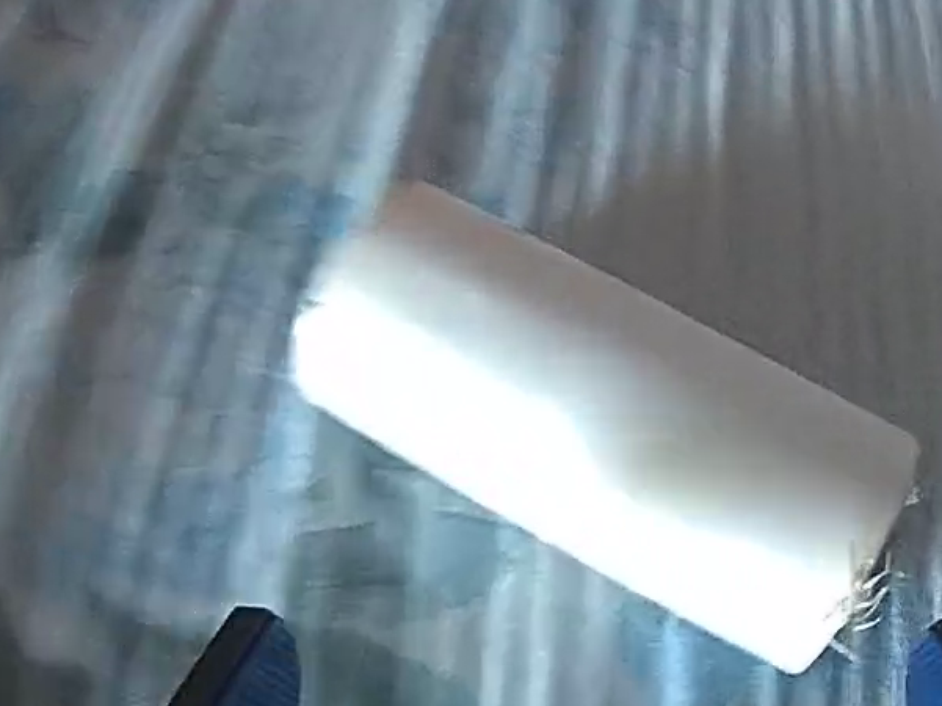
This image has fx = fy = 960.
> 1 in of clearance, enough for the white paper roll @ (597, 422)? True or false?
false
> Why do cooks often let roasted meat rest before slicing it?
Resting helps the meat keep more of its juices when it is cut.
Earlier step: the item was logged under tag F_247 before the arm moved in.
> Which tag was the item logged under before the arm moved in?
F_247
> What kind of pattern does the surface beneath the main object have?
Streaky blue and grey stripes
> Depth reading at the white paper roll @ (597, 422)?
approx. 5.8 in
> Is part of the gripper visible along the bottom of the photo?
Yes, parts of the gripper can be seen at the bottom edge.
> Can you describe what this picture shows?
A pale, roll-shaped object with a bright glare lies at an angle on a streaky blue-grey surface, with blue gripper tips at the bottom edge.
